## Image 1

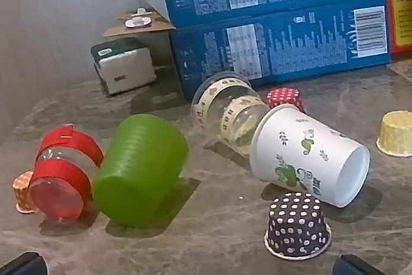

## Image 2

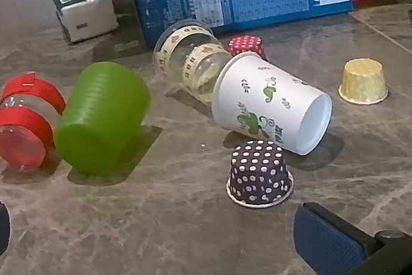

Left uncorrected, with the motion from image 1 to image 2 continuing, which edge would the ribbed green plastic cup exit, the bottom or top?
top
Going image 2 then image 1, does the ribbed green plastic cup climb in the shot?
no
